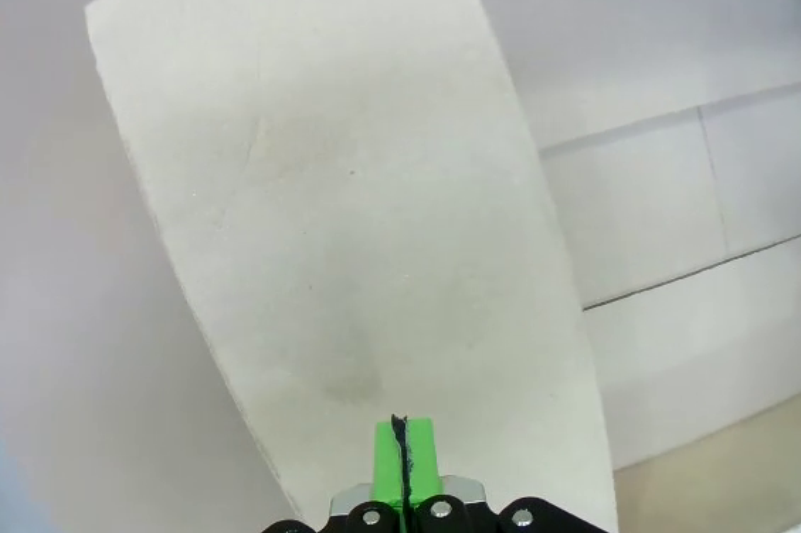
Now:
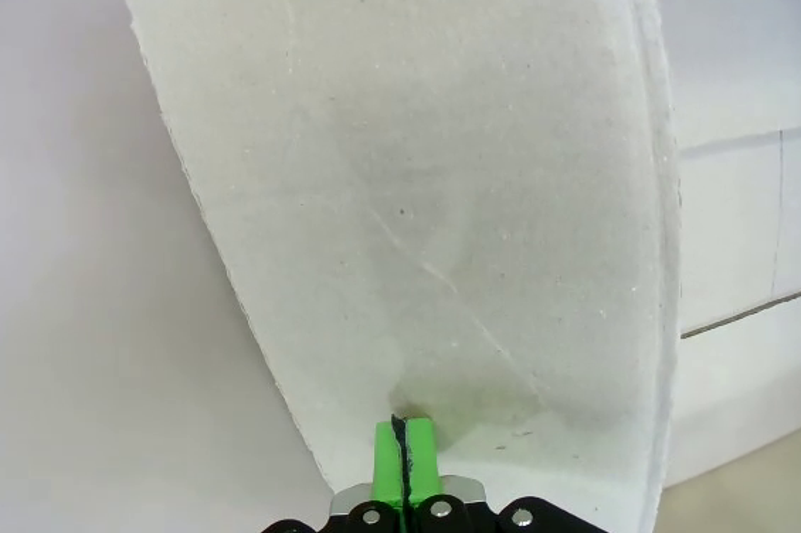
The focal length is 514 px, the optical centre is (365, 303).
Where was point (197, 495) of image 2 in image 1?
[253, 458]
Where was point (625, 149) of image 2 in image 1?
[488, 97]
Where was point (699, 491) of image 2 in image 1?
[701, 452]
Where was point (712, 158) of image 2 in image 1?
[637, 138]
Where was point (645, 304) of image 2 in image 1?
[527, 193]
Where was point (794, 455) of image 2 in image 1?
[795, 416]
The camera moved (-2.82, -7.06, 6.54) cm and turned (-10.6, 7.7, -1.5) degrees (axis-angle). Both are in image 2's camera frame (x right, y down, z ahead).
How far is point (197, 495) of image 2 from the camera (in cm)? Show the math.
In image 1: (253, 458)
Lens distortion: too large to triangulate
Estimated depth ≈ 27.5 cm
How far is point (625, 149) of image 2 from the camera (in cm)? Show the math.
In image 1: (488, 97)
Lens distortion: too large to triangulate
Estimated depth ≈ 9.0 cm
